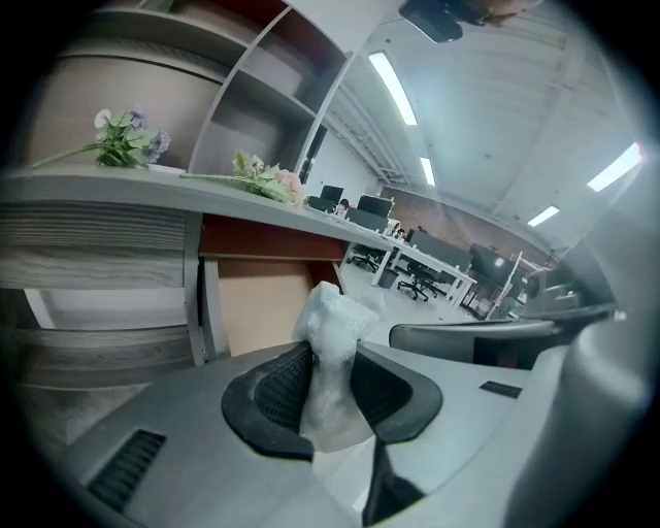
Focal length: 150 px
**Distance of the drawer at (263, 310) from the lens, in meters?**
Roughly 0.200 meters.

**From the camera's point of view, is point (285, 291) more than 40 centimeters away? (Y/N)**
N

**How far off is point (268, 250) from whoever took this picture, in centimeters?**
Around 16.1 centimeters.

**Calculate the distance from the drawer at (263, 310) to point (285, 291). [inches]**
My estimate is 2.0 inches.

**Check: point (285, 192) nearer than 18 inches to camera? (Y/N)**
Y

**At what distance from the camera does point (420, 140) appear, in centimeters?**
The depth is 237.5 centimeters.

